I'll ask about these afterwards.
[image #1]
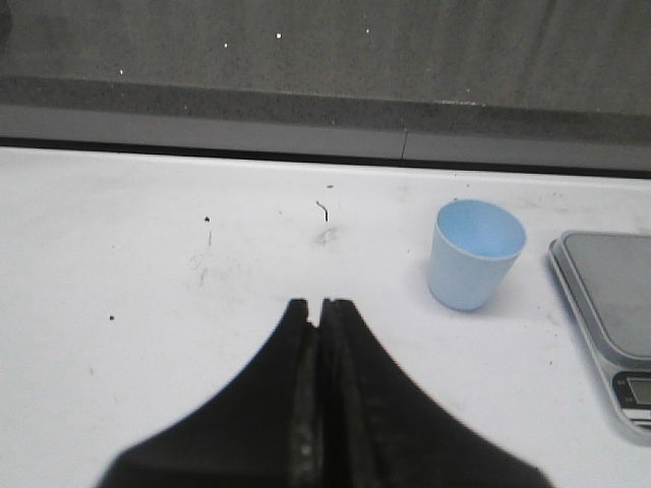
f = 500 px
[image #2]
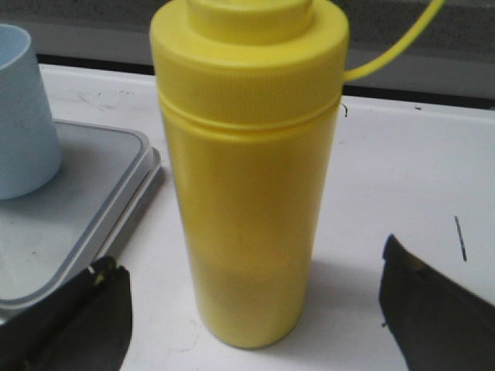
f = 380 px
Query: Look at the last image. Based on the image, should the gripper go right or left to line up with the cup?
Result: left
